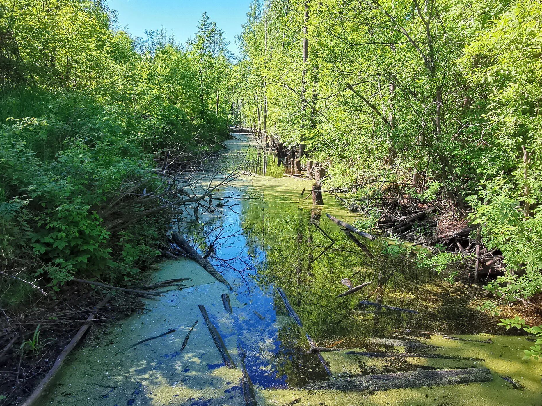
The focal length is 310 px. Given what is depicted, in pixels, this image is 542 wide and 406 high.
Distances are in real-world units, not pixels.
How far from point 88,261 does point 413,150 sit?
5.39m

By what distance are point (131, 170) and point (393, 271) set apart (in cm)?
429

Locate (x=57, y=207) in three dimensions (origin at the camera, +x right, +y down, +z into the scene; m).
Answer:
(-2.26, 0.03, 3.42)

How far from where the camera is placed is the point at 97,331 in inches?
133

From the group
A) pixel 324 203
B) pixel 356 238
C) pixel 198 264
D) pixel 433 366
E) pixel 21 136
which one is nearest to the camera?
pixel 433 366

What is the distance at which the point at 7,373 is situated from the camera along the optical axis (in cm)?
261

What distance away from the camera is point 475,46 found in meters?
3.69

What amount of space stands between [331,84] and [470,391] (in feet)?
20.0

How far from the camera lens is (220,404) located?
2553mm

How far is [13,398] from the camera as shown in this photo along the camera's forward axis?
8.11 ft

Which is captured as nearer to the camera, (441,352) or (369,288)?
(441,352)

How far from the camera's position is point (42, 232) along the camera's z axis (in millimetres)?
3338

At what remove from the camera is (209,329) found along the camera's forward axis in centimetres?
350

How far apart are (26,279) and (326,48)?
8.79m

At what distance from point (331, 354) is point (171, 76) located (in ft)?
53.9

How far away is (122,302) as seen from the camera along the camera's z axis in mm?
3799

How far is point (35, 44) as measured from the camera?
6459 mm

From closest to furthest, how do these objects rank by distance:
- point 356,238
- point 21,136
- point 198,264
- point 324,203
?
point 21,136
point 198,264
point 356,238
point 324,203

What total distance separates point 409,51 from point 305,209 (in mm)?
4483

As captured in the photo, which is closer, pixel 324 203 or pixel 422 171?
pixel 422 171

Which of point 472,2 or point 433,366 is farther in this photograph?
point 472,2

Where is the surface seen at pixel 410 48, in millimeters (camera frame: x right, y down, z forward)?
(2646, -2920, 5690)

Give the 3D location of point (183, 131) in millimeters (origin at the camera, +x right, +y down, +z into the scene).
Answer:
(-3684, -3092, 13374)
